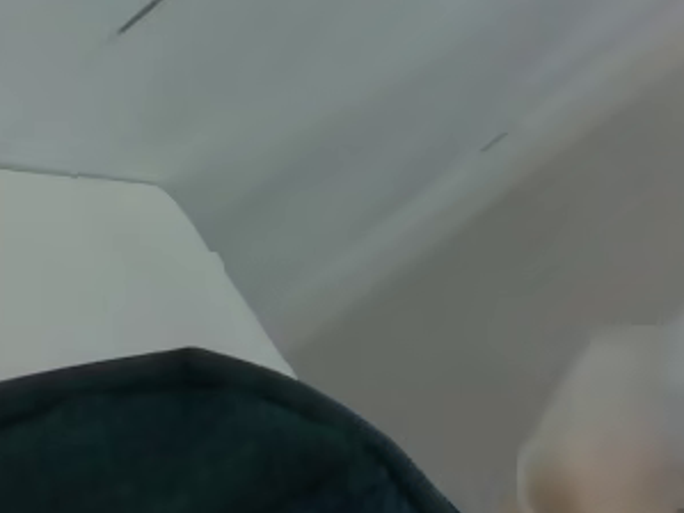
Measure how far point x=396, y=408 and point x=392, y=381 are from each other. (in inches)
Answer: 1.4 in
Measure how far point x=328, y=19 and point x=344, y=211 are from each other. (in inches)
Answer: 18.0 in
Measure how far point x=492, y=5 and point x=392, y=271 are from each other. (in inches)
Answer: 29.9 in
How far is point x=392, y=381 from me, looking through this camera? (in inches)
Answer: 68.5 in
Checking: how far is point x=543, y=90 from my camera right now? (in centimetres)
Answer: 127.0 cm
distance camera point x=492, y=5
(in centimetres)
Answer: 93.7 cm
